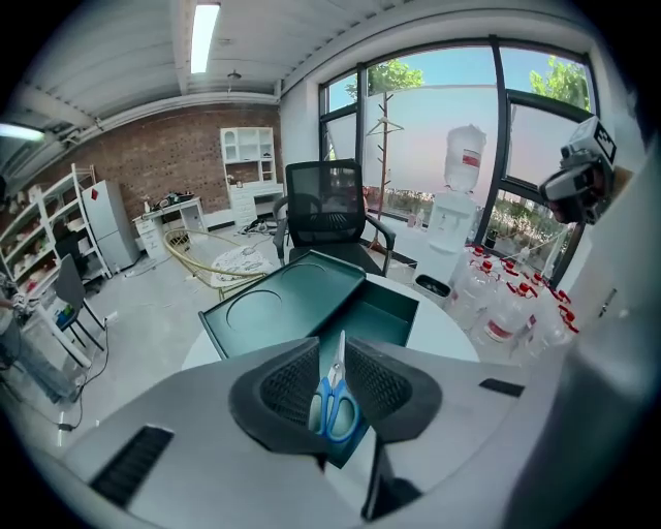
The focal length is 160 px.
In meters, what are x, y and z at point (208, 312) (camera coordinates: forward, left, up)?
(0.215, 0.210, -0.083)

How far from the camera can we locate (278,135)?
3258mm

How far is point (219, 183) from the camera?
2.998m

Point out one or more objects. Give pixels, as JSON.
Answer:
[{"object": "scissors", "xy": [336, 375]}]

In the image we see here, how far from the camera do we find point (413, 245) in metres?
1.787

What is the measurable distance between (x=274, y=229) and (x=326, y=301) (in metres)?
3.155

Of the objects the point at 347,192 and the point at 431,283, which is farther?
the point at 431,283

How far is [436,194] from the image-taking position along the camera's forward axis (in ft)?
3.670

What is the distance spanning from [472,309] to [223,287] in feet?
5.190

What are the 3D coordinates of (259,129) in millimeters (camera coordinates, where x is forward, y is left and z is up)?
(2765, 1704, 3130)

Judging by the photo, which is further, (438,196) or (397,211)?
(397,211)

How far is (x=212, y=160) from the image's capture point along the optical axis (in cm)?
264.9

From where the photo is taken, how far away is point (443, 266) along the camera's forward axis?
119.9cm

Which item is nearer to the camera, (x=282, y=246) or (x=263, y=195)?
(x=282, y=246)

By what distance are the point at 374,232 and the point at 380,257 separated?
386 mm

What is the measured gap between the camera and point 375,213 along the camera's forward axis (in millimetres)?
2474

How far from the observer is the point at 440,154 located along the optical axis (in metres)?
1.474

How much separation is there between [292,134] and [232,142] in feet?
4.463
